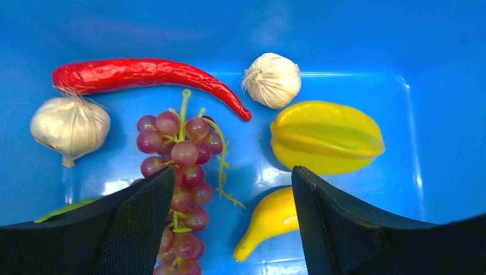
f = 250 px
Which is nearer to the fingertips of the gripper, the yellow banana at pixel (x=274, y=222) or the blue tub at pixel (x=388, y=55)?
yellow banana

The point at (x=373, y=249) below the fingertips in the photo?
yes

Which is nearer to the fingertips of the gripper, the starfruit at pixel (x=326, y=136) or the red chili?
starfruit

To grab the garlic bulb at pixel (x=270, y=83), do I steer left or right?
right

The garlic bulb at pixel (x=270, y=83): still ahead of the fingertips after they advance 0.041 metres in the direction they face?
yes

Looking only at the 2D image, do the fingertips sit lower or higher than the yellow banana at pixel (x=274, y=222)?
higher

